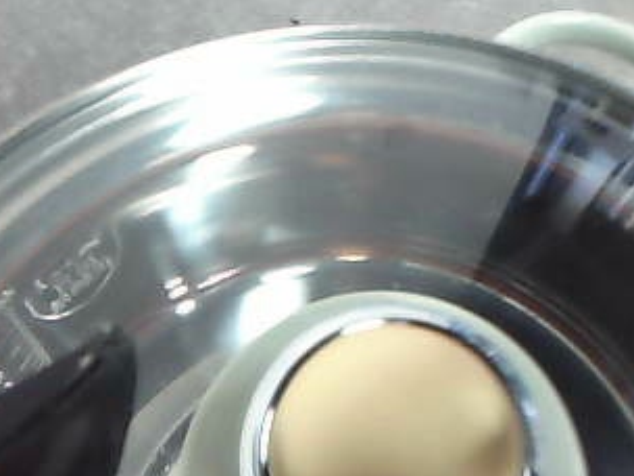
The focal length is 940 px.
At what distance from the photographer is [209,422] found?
0.156 m

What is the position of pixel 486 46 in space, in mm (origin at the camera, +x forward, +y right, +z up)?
(228, 42, 47)

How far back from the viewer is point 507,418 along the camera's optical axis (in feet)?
0.470

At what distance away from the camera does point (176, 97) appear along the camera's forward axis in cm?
22.8

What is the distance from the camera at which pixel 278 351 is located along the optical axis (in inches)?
5.98

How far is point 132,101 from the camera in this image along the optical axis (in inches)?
8.90

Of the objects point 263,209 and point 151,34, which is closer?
point 263,209

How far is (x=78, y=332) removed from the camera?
225 mm

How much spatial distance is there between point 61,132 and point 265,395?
0.104m

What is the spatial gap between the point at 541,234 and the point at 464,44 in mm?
51

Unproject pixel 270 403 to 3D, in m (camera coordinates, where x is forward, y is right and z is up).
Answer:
(0.146, -0.007, -0.025)

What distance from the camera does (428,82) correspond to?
230mm

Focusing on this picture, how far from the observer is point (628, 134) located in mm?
221

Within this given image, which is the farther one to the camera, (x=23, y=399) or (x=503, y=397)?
(x=503, y=397)

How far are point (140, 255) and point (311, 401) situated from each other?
96 millimetres

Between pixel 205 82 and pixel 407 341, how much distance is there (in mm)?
105

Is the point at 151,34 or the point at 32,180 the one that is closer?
the point at 32,180

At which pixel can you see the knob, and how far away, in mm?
(395, 451), 141 mm
